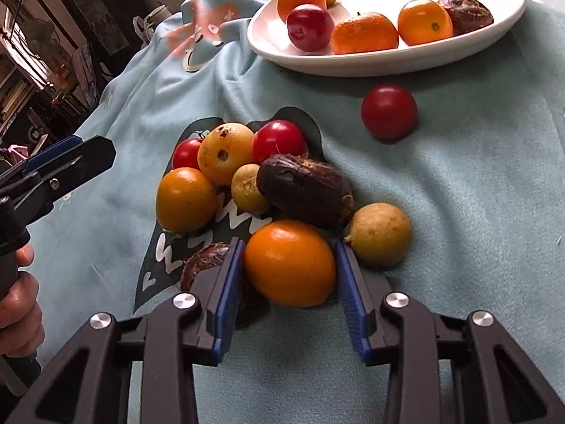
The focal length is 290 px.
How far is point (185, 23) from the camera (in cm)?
44.7
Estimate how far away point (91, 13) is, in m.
1.242
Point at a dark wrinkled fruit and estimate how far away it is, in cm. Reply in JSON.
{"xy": [302, 191], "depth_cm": 11.7}
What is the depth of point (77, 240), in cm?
23.4
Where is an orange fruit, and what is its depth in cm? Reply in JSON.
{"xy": [291, 262], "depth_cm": 10.4}
